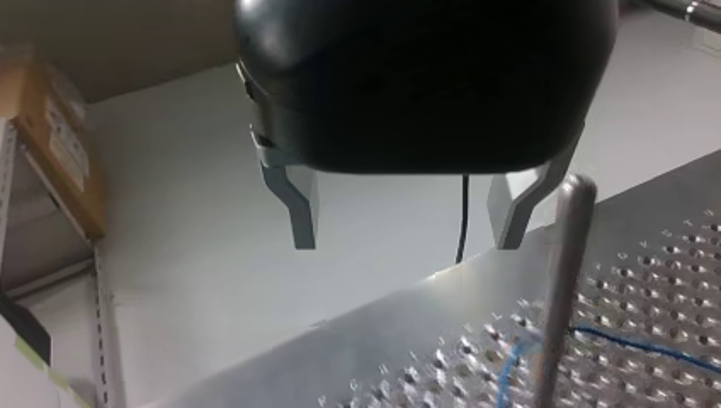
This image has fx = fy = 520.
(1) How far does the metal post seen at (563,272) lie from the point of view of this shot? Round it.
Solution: 20 cm
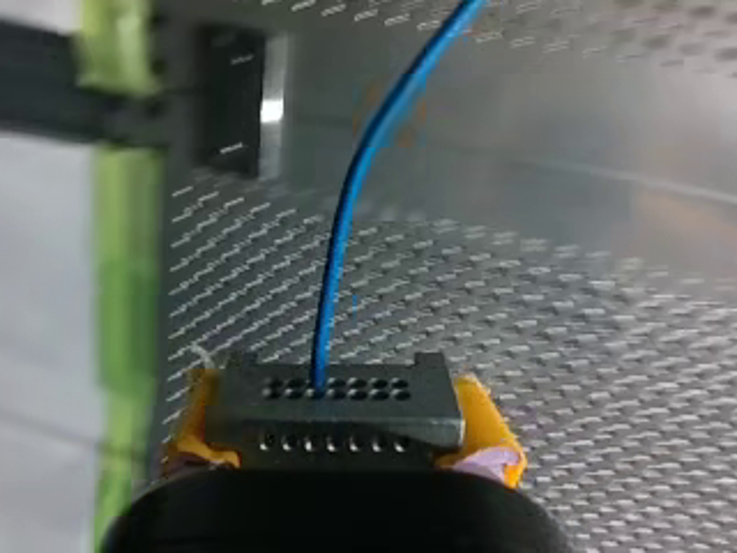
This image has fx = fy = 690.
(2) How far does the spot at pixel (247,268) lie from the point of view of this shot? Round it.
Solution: 51 cm
